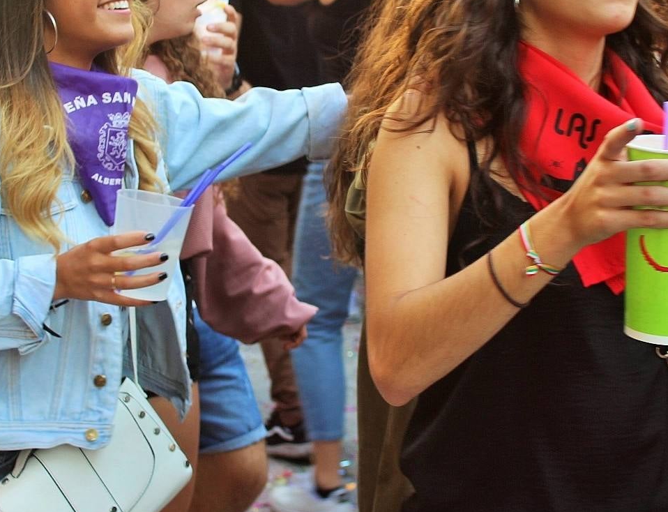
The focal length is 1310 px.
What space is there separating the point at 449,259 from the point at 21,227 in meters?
0.74

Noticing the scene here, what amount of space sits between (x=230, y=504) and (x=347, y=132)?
4.15 ft

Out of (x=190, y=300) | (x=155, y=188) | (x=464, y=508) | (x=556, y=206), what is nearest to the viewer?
(x=556, y=206)

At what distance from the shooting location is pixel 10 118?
2229 mm

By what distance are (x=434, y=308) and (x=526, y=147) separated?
32 centimetres

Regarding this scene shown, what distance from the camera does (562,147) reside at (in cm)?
196

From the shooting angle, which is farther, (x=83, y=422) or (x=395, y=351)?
(x=83, y=422)

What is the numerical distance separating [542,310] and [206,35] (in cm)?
165

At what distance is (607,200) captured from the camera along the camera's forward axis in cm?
160

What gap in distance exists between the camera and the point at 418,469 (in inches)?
81.2

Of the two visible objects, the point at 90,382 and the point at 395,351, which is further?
the point at 90,382

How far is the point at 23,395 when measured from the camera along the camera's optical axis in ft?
7.34

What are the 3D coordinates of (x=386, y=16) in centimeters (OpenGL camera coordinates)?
(9, 43, -234)

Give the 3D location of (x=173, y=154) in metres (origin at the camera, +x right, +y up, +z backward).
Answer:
(-0.32, 0.20, -2.63)

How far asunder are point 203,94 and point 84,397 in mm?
1067

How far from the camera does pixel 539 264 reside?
1702 mm

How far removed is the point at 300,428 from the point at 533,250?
3386mm

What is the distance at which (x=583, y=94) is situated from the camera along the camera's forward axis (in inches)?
76.7

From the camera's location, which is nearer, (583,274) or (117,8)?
(583,274)

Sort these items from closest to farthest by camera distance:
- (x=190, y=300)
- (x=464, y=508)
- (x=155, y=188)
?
1. (x=464, y=508)
2. (x=155, y=188)
3. (x=190, y=300)

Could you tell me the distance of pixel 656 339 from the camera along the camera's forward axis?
176 cm

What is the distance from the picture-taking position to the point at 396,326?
1.85 metres

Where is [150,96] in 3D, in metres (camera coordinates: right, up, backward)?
(-0.37, 0.32, -2.59)
